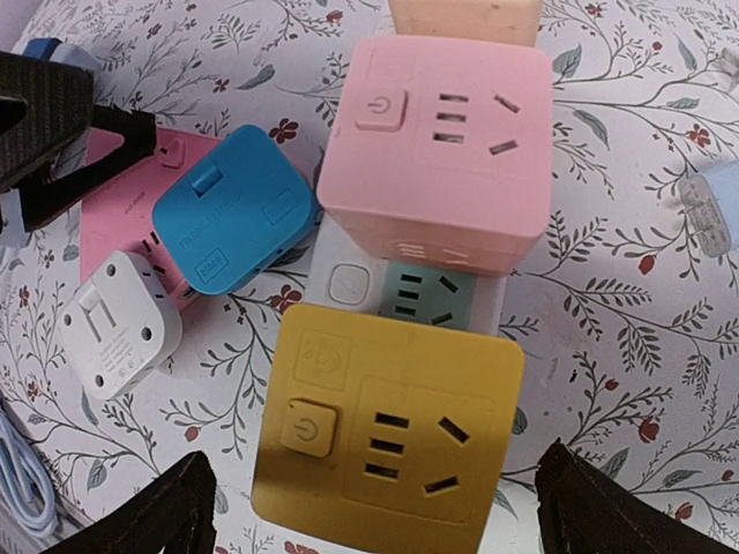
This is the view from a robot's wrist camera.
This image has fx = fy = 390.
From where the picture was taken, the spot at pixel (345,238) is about 158 millimeters away.
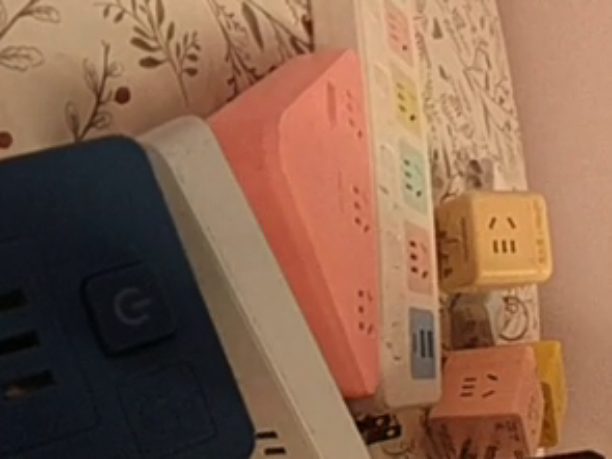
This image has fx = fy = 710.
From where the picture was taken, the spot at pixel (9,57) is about 182 millimeters away.
